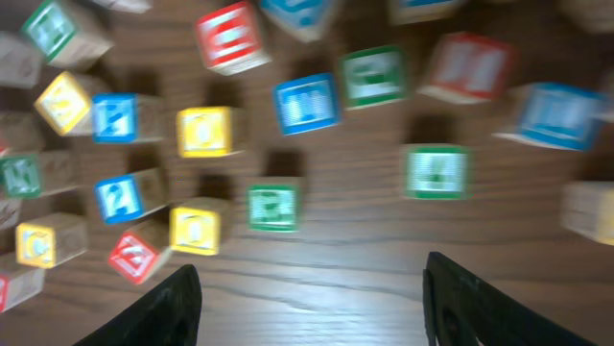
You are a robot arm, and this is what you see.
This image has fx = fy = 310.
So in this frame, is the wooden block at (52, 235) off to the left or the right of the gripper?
Left.
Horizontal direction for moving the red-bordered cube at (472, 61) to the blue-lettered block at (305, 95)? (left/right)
Left.
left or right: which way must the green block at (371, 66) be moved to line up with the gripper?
Left.
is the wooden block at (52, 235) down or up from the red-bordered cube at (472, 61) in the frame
Down.
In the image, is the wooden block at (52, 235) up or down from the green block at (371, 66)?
Down.
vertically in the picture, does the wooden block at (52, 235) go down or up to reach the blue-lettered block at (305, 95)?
Up.
